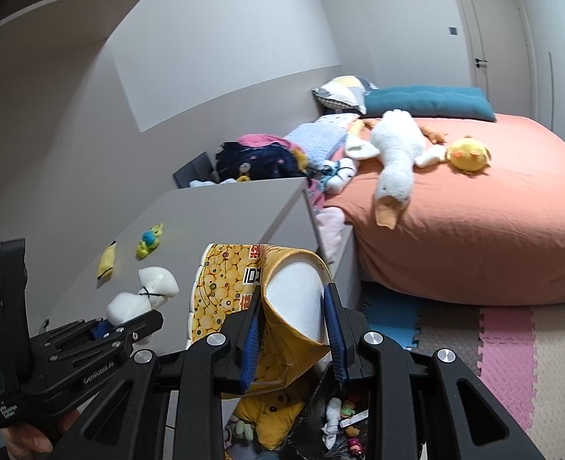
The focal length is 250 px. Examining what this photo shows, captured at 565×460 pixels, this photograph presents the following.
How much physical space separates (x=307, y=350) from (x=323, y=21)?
117.65 inches

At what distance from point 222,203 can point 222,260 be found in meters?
0.38

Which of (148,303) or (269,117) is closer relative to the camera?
(148,303)

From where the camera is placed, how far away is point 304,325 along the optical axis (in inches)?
4.03

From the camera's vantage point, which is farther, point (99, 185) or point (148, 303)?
point (99, 185)

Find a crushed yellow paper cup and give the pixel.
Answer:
(255, 278)

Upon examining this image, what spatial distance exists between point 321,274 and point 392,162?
87.5 centimetres

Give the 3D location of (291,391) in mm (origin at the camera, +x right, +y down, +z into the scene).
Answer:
(26, 574, 737)

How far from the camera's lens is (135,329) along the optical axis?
15.5 cm

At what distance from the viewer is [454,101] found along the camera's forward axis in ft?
4.26

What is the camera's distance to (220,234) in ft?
1.36

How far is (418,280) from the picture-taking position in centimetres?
83.1

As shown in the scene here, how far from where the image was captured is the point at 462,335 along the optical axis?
28.43 inches

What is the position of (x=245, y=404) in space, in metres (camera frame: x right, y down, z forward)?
(-0.140, 0.610, 0.700)

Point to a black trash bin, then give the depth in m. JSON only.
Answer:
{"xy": [335, 434], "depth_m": 0.589}

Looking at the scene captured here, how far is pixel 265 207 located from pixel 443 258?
677 mm

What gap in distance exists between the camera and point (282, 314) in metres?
0.10

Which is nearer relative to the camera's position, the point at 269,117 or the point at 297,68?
the point at 269,117

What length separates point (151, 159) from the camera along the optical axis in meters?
0.68
